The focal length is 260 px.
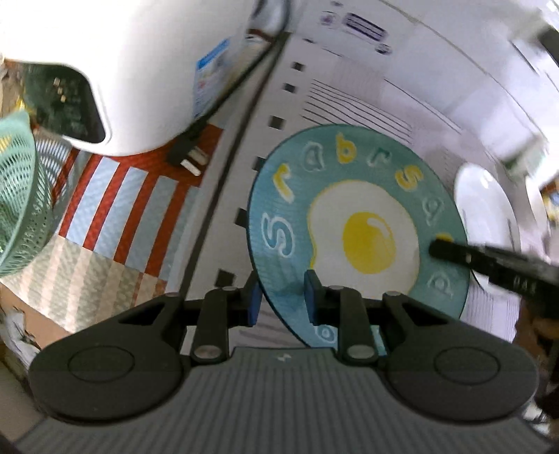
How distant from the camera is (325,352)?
0.063 m

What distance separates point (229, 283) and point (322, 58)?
0.339 m

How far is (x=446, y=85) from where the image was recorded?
31.0cm

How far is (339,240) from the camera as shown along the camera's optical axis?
0.615 feet

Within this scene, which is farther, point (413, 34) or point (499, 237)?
point (499, 237)

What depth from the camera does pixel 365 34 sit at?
281 mm

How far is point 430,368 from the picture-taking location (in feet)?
0.164

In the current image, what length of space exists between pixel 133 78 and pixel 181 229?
14.1 centimetres

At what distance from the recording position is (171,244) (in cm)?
22.2

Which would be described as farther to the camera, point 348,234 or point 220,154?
point 220,154

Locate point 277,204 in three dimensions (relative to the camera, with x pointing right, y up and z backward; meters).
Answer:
(-0.001, 0.011, -0.173)

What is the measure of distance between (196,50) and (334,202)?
0.145m

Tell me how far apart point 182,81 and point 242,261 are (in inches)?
6.16

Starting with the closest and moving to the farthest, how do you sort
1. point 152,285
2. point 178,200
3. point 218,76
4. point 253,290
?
point 253,290
point 218,76
point 152,285
point 178,200

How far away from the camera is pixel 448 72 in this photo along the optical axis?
0.287m

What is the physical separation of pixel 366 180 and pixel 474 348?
0.166 metres

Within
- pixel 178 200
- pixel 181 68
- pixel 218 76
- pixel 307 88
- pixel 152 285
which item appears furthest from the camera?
pixel 307 88

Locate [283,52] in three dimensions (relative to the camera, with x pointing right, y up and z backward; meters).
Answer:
(0.006, 0.242, -0.319)

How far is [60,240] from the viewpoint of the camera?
192mm

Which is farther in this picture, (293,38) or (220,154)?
(293,38)

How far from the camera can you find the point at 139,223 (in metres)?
0.220

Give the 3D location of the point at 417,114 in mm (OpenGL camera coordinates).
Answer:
(228, 176, -363)

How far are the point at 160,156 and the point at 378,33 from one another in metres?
0.325
